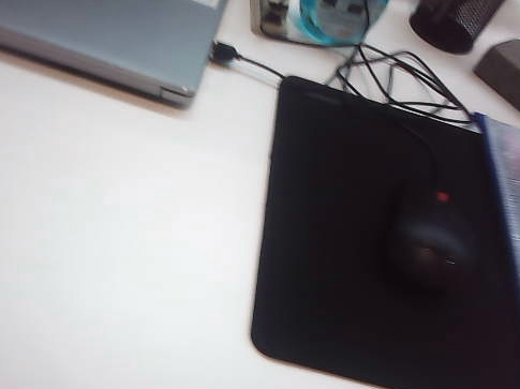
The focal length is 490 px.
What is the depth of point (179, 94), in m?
0.389
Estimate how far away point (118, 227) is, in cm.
32.0
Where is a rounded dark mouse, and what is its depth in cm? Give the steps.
Location: (431, 239)
Endpoints: (390, 227), (475, 252)
Apparent size = √((475 - 390)² + (252 - 227)²) = 89 px
Real size ≈ 6.0 cm
Depth = focal length · real size / apparent size = 490 · 6.0 / 89 = 33.0 cm
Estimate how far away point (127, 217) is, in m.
0.327
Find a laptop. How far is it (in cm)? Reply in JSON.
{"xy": [139, 35], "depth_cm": 41.0}
